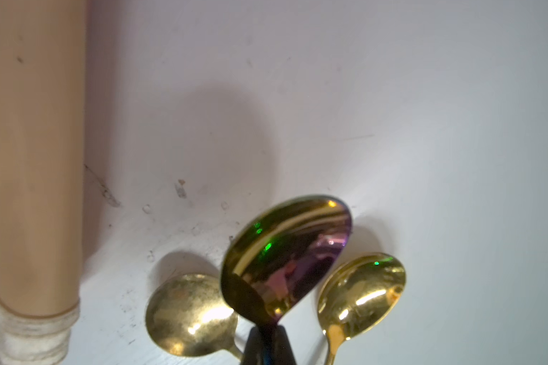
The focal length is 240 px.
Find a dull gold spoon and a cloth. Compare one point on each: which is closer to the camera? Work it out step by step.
Dull gold spoon: pixel (192, 314), depth ≈ 11.3 cm
Cloth: pixel (3, 137), depth ≈ 7.8 cm
Depths: 7.8 < 11.3
Closer to the camera: cloth
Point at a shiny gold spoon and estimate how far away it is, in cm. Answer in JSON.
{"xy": [362, 292], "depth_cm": 11.6}
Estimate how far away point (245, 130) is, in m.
0.102
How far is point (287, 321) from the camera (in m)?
0.131
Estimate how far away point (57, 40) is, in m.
0.073
